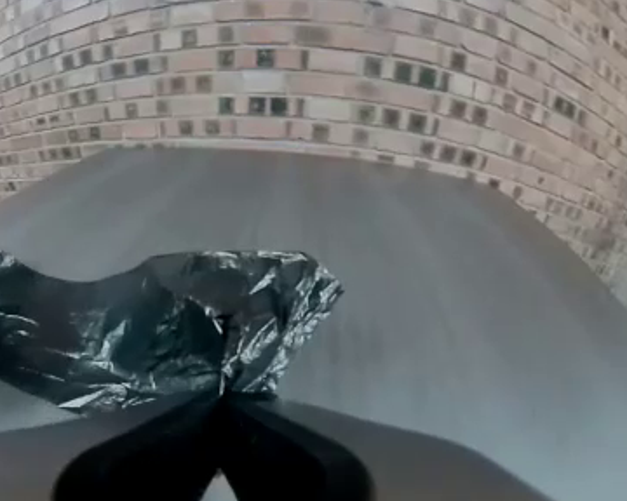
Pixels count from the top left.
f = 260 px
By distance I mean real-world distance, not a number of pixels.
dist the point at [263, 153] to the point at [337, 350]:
21.5 inches
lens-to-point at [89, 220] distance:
10.4 inches
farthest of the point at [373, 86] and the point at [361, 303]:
the point at [373, 86]
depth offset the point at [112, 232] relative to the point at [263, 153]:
-14.7 inches
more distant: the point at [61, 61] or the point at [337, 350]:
the point at [61, 61]
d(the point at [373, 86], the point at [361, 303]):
22.9 inches
